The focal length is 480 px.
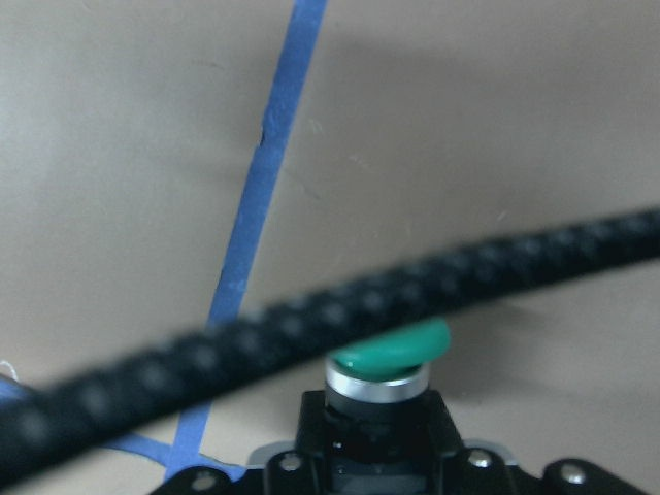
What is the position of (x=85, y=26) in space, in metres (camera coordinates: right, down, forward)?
(-0.082, -0.074, 0.159)

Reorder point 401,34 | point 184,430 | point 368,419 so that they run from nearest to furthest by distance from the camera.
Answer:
point 368,419 < point 401,34 < point 184,430

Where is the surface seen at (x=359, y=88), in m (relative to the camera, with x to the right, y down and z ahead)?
(0.009, -0.054, 0.160)

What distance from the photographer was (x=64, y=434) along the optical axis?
0.153 meters

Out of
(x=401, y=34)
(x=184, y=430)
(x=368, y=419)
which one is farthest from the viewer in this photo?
(x=184, y=430)

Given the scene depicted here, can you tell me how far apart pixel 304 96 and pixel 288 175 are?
0.027 metres

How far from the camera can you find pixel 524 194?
0.164 meters

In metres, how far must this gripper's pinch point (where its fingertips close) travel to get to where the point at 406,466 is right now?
0.030

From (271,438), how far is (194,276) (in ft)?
0.223

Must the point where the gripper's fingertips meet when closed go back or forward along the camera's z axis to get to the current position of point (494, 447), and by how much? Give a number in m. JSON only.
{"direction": "forward", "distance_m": 0.019}

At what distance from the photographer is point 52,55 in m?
0.160

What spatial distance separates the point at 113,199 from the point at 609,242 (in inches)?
6.83

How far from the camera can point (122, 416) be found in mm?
163

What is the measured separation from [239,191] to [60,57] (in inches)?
2.93

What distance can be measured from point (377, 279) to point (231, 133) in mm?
71

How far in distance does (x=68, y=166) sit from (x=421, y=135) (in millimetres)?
122

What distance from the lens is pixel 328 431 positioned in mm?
136

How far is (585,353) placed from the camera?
172 mm

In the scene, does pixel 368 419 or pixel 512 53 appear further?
pixel 512 53

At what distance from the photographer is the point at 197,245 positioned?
170 millimetres

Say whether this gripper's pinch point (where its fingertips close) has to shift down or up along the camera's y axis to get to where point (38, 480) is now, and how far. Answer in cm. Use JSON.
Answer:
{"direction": "down", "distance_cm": 3.3}

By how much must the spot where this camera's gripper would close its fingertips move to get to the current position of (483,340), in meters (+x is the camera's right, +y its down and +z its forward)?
(0.042, -0.025, 0.012)

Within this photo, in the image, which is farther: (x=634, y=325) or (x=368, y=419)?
(x=634, y=325)

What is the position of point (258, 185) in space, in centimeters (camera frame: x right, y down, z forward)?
(-2.6, -2.2, 16.6)

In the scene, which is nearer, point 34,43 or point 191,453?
point 34,43

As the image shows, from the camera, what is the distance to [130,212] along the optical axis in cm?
16.8

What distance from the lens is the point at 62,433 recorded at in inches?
6.00
